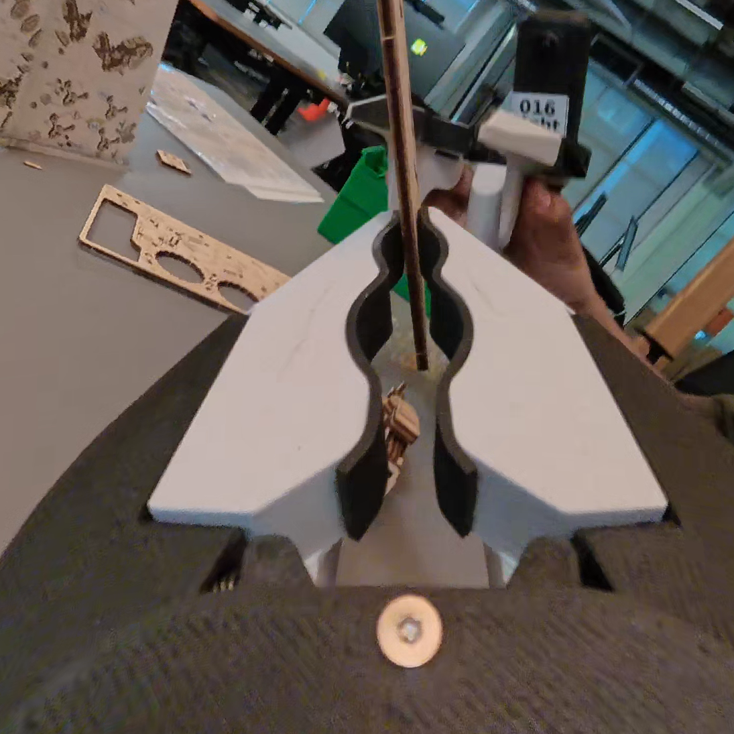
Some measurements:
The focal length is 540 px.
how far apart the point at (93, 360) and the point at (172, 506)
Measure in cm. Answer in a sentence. I get 20.0 centimetres.
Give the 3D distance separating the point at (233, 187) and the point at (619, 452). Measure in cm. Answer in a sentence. The distance is about 51.9 centimetres.
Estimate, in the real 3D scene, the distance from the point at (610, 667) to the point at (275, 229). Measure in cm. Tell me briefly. Looks like 49.4 centimetres.
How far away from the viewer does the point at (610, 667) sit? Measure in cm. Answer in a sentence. Its depth is about 5.2 centimetres.
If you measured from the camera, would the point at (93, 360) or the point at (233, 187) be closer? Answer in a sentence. Pretty sure it's the point at (93, 360).
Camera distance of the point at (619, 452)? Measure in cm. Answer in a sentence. I'd say 7.2 centimetres.
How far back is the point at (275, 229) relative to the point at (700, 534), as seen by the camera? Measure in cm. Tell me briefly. About 44.3 centimetres further away.
